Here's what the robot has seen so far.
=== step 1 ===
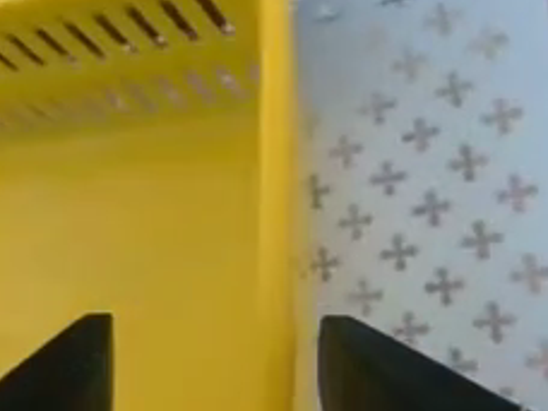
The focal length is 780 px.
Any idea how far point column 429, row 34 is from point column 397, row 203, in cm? 3.7 cm
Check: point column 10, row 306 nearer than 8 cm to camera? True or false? false
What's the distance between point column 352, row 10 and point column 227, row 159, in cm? 4.3 cm
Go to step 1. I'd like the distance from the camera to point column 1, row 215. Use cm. 20.0 cm
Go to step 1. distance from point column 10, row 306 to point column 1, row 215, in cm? 2.5 cm
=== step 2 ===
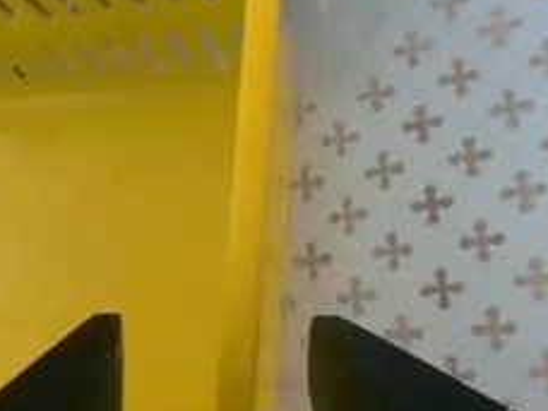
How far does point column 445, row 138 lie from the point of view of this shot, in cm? 15.4 cm
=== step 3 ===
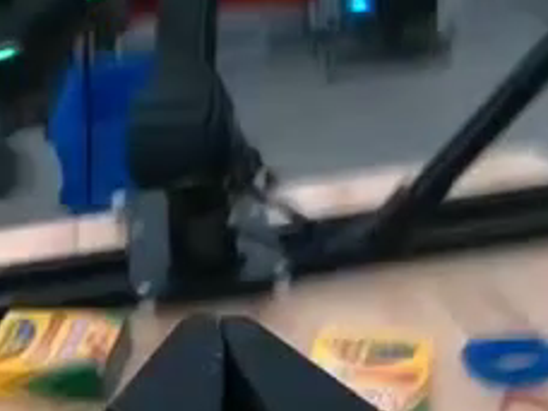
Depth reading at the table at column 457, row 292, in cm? 61.1 cm
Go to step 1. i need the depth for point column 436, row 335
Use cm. 15.8 cm
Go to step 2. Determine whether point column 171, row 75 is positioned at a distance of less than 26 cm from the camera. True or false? true
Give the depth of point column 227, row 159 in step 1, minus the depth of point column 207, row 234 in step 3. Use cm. -43.1 cm
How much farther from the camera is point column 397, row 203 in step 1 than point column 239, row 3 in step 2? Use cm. 2.3 cm
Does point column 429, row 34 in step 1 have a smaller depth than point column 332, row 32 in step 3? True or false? true
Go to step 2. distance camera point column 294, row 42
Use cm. 16.7 cm
